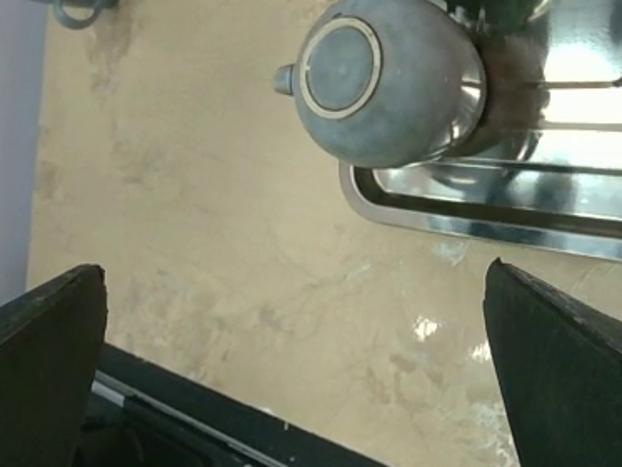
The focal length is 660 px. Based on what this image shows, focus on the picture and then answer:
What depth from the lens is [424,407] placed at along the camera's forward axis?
15.87 inches

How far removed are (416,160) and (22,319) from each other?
271 mm

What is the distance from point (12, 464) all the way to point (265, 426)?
0.406 metres

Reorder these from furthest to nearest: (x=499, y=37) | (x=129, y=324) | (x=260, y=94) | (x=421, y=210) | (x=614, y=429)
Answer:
1. (x=129, y=324)
2. (x=260, y=94)
3. (x=421, y=210)
4. (x=499, y=37)
5. (x=614, y=429)

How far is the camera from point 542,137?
352 millimetres

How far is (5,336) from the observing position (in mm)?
100

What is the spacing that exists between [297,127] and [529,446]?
0.372 meters

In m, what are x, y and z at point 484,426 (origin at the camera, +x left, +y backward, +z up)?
(-0.098, -0.376, -0.108)

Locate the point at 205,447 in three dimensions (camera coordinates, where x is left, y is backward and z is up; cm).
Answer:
(8.5, -53.3, -17.2)

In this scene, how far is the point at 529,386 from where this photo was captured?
122mm

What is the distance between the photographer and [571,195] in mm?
342

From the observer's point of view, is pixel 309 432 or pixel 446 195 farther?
pixel 309 432

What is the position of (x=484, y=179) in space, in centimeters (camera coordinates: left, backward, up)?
(-9.9, -37.4, 3.1)

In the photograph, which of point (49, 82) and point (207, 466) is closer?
point (207, 466)

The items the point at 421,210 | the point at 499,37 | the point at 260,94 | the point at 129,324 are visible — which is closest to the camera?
the point at 499,37

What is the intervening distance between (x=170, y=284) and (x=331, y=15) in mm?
312

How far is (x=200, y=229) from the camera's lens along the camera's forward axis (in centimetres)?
54.7

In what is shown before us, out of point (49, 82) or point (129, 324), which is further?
point (49, 82)

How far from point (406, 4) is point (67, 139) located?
0.491 m

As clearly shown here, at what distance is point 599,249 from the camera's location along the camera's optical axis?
32.8 centimetres

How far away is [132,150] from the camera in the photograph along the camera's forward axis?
0.615 m

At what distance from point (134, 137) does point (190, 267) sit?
0.484 ft

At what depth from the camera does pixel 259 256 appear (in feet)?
1.637
